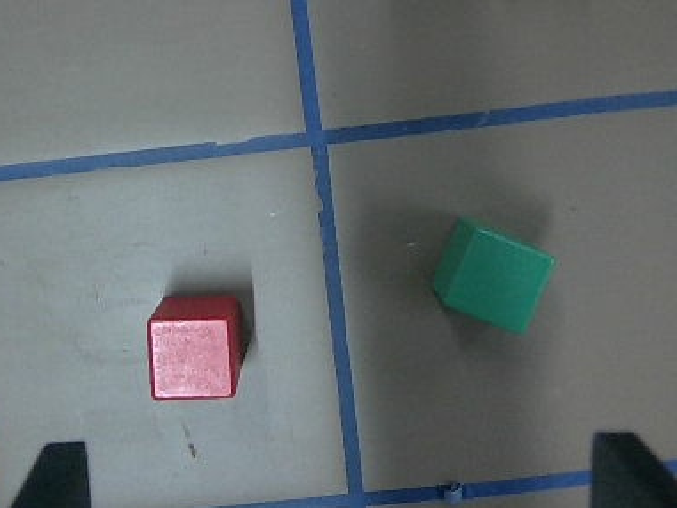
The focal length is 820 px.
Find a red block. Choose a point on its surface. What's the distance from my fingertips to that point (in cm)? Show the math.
Where the fingertips would meet: at (333, 455), depth: about 16.0 cm
Red block: at (196, 343), depth: about 47.1 cm
Ahead = object depth - fingertip depth = 47.1 - 16.0 = 31.1 cm
Right of the fingertips: about -5.4 cm
Down from the fingertips: about 4.8 cm
Distance = sqrt(ahead^2 + right^2 + down^2) = sqrt(31.1^2 + (-5.4)^2 + 4.8^2) = 31.9 cm
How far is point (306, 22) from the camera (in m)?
0.506
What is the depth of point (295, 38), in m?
0.507
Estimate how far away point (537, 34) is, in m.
0.504
